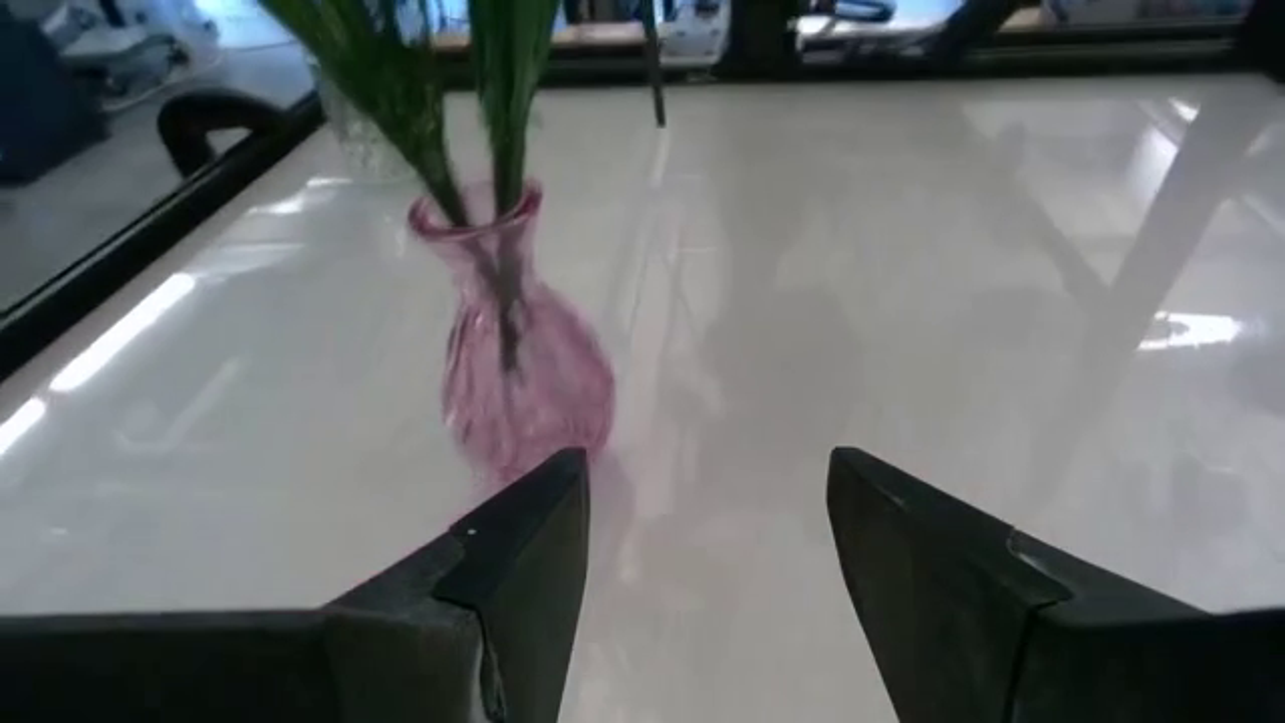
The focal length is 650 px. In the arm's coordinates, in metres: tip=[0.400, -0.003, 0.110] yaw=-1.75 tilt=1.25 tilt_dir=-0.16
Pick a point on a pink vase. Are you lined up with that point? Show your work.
Pink vase: pixel (510, 372)
Where the gripper would land if lowered straight down: below the image
Offset right in the image ≈ -0.056 m
Offset up in the image ≈ 0.086 m
Image right, in the arm's axes = (cos(yaw), sin(yaw)) = (cos(-1.75), sin(-1.75)) = (-0.178, -0.984)
Image up, in the arm's axes = (-sin(yaw), cos(yaw)) = (0.984, -0.178)
Move = offset right × image right + offset up × image up = -0.056 × (-0.178, -0.984) + 0.086 × (0.984, -0.178) = (0.095, 0.040) m
New position = tip + move = (0.400, -0.003) + (0.095, 0.040) = (0.495, 0.037) m
Length of the move = √(0.095² + 0.040²) = 0.103 m
Lined up (within 0.02 m)? 0.103 ≥ 0.02, so no
